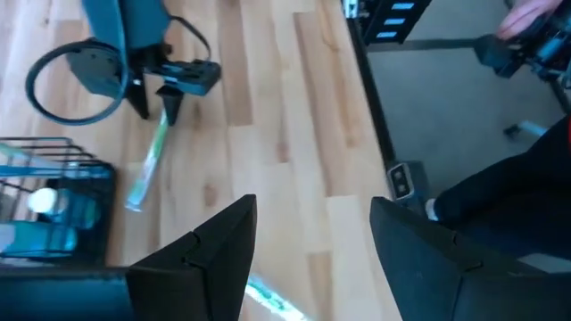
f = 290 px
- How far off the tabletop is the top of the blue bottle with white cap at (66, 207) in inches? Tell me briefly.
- Its top is 4 in up.
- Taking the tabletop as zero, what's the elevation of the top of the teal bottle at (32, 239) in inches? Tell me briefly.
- Its top is 4 in up.
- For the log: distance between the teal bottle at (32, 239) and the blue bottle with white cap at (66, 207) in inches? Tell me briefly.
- They're about 2 in apart.
